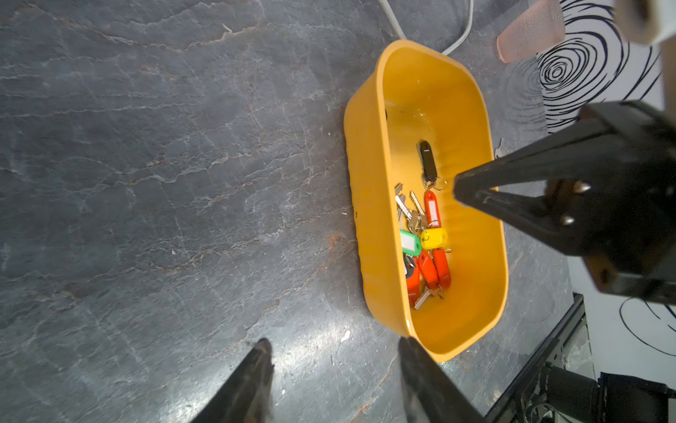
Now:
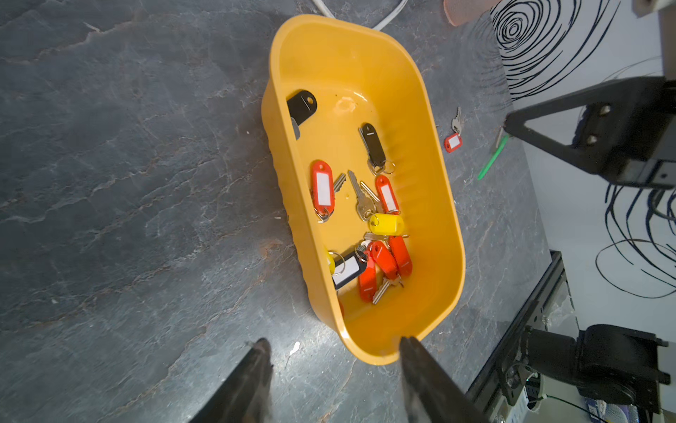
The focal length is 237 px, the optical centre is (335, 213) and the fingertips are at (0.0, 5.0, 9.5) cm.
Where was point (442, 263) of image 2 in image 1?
[483, 281]
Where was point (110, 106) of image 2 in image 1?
[231, 95]
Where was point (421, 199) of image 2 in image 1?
[468, 218]
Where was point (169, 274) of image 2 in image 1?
[258, 247]
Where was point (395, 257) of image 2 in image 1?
[437, 269]
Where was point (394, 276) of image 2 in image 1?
[434, 286]
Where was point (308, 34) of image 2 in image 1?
[401, 56]
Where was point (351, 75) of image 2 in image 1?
[418, 96]
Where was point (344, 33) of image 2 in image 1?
[429, 58]
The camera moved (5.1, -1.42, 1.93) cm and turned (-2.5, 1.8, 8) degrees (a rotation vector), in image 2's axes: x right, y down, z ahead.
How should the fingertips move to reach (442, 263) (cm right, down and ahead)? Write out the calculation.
In image 1: (483, 281)
Lens distortion: small
With the camera's turn undone = (483, 281) rotated by (2.5, -1.8, -8) degrees = (479, 249)
Parallax in x = 479 - 442 = 37 px
Pixels from centre = 479 - 335 = 144 px
Depth = (focal length * move right - pixels from centre * move ahead) / parallax = (237 * 5.1 - 144 * 1.93) / 37 = (1208.7 - 277.92) / 37 = 930.78 / 37 = 25.2 cm
Right of the camera: about 11.4 cm
Down from the camera: about 5.0 cm
From the fingertips = (right, down, depth) - fingertips = (11.4, 5.0, 25.2) - (0.0, 5.0, 9.5) = (11.4, 0.0, 15.7) cm
Between the fingers? no
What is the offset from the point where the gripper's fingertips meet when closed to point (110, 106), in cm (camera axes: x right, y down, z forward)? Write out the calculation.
In image 1: (231, 95)
Lens distortion: small
With the camera's turn undone = (231, 95) rotated by (2.5, -1.8, -8) degrees = (203, 97)
Parallax in x = 203 - 110 = 93 px
Pixels from centre = 203 - 335 = -132 px
Depth = (focal length * move right - pixels from centre * move ahead) / parallax = (237 * 5.1 - (-132) * 1.93) / 93 = (1208.7 - (-254.76)) / 93 = 1463.46 / 93 = 15.7 cm
Right of the camera: about -15.0 cm
Down from the camera: about -6.7 cm
From the fingertips = (right, down, depth) - fingertips = (-15.0, -6.7, 15.7) - (0.0, 5.0, 9.5) = (-15.0, -11.7, 6.2) cm
Between the fingers? no
